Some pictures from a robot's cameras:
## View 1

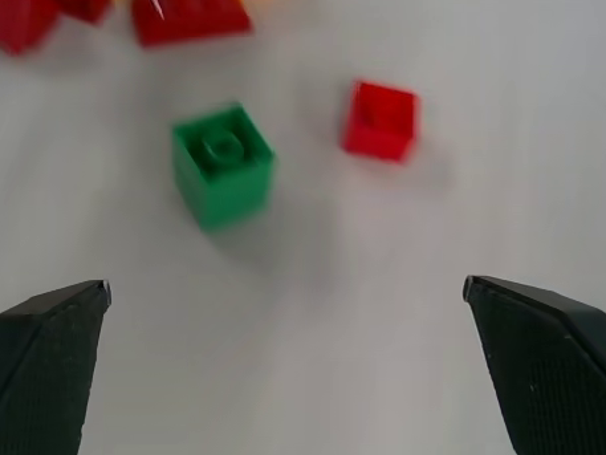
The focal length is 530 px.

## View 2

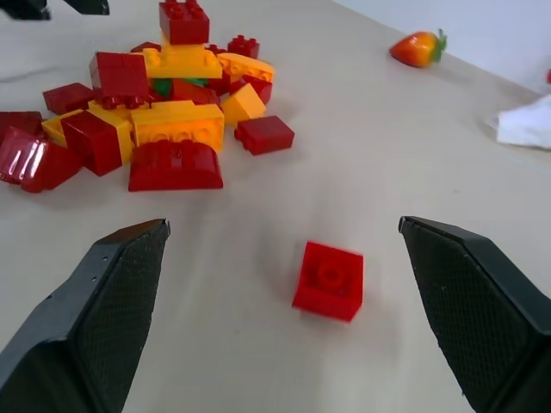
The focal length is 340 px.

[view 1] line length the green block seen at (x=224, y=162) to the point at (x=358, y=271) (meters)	0.08
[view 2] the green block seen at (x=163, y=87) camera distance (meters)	0.28
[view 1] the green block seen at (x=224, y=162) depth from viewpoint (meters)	0.20
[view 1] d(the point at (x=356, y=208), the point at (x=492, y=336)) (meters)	0.15
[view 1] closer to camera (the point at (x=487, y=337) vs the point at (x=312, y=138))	point at (x=487, y=337)
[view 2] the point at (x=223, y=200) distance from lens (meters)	0.23
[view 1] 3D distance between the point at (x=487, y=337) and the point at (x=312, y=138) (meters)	0.18
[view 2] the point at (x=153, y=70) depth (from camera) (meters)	0.27
